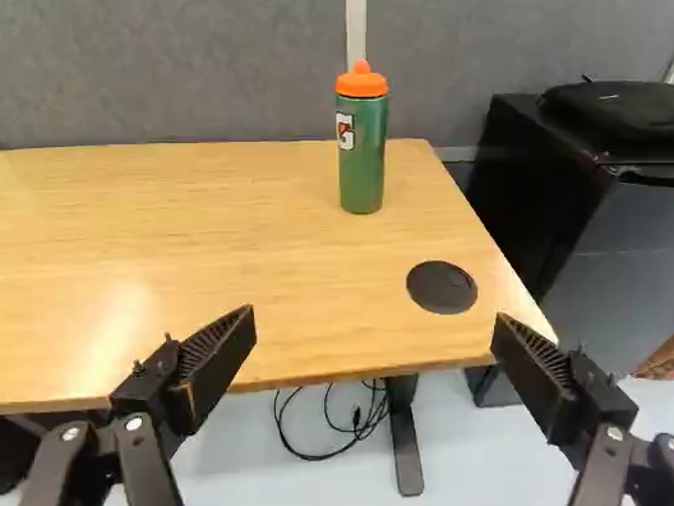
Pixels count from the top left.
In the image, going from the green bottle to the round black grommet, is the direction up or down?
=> down
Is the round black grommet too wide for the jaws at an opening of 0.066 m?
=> yep
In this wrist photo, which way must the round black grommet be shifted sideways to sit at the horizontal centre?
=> left
